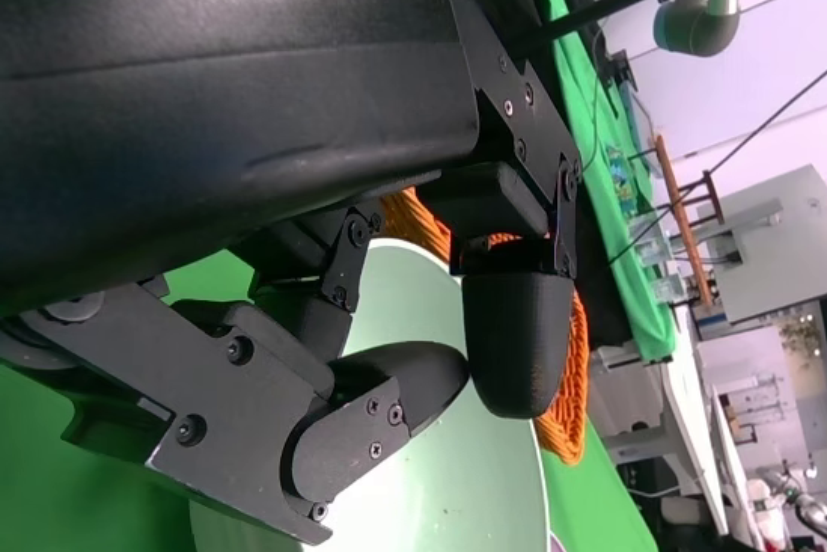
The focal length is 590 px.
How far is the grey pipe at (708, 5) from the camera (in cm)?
138.5
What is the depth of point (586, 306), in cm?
111.0
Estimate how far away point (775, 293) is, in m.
1.377
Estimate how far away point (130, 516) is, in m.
0.218
